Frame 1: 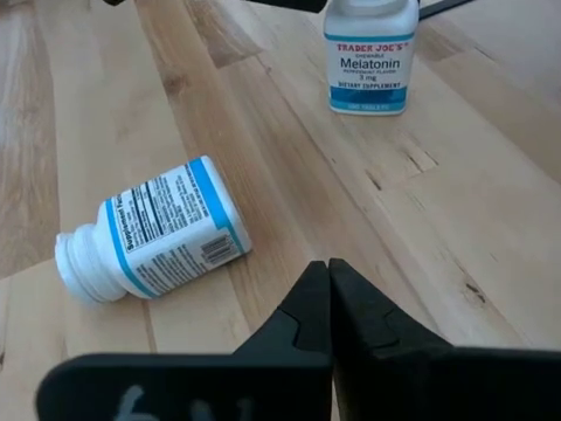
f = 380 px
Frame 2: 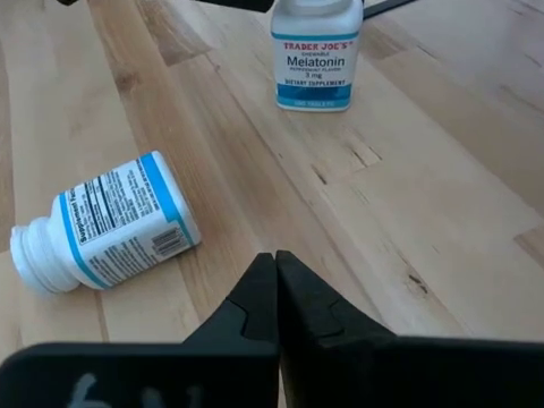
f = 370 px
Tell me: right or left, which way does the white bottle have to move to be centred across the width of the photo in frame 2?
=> right
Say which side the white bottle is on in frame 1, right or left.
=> left
